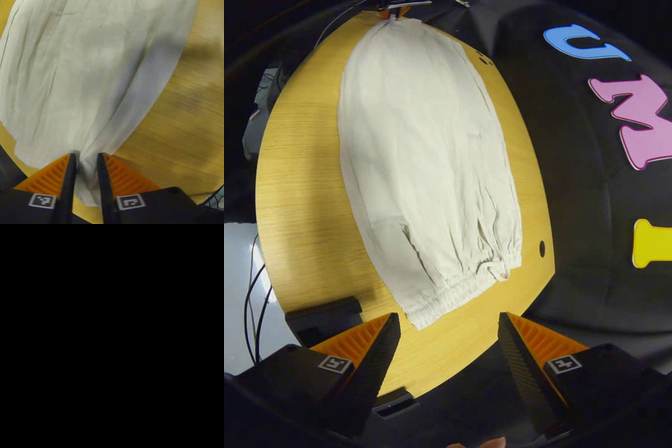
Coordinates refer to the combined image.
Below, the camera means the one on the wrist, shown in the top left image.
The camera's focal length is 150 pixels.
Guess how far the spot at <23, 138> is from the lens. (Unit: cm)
21.2 centimetres

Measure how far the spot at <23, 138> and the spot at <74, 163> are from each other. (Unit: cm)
14.2 centimetres

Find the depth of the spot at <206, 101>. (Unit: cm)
10.3 centimetres

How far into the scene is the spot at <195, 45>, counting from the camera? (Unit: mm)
98 millimetres

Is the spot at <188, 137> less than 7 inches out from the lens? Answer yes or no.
yes

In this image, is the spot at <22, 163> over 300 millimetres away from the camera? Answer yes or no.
no

